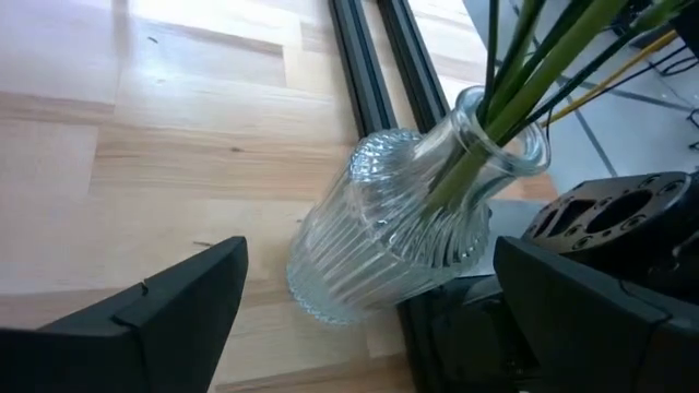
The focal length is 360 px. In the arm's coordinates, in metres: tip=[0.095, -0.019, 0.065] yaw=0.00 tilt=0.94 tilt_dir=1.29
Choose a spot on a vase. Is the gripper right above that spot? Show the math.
Vase: pixel (382, 246)
Where the gripper would land: (321, 300)
Offset right in the picture ≈ 0.004 m
Offset up in the picture ≈ 0.006 m
Picture right, in the arm's axes = (cos(yaw), sin(yaw)) = (cos(0.00), sin(0.00)) = (1.000, 0.000)
Picture up, in the arm's axes = (-sin(yaw), cos(yaw)) = (0.000, 1.000)
Move = offset right · picture right + offset up · picture up = 0.004 · (1.000, 0.000) + 0.006 · (0.000, 1.000) = (0.004, 0.006) m
Goal = tip + move = (0.095, -0.019) + (0.004, 0.006) = (0.099, -0.013) m
Length of the move = √(0.004² + 0.006²) = 0.007 m
Lined up (within 0.02 m)? 0.007 < 0.02, so yes
